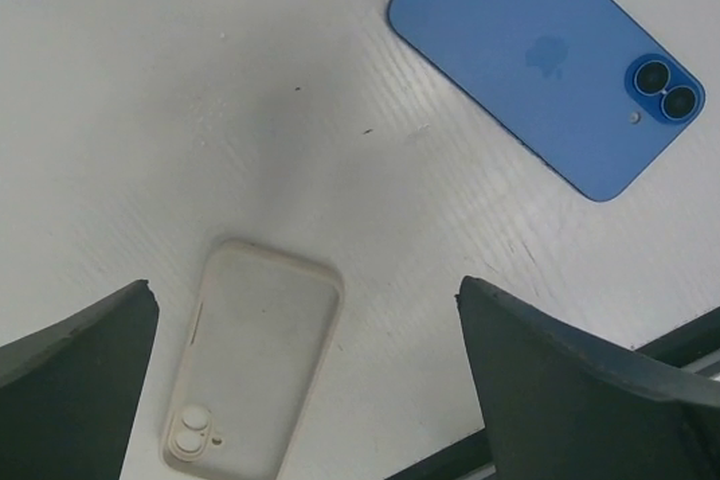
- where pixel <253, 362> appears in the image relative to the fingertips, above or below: below
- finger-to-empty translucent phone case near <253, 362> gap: 6.4 in
